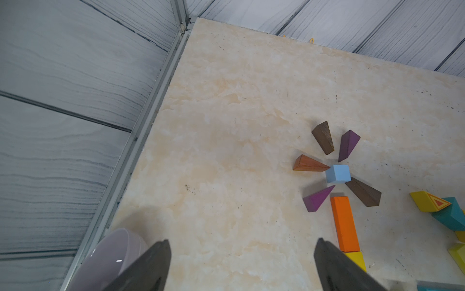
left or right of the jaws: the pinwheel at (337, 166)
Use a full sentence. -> To bring the tool in line with the pinwheel at (337, 166), nudge it right.
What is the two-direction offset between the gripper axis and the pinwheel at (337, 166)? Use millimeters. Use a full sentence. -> The sideways and vertical offset from the gripper's axis to the pinwheel at (337, 166) is 190 millimeters to the right and 72 millimeters down.
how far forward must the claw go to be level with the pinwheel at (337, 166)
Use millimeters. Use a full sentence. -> Along where the gripper points, the separation between its tips and the pinwheel at (337, 166) is 207 millimeters.
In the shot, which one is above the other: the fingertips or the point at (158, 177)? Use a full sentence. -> In the shot, the point at (158, 177) is above the fingertips.
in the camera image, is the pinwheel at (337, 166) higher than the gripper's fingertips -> Yes.
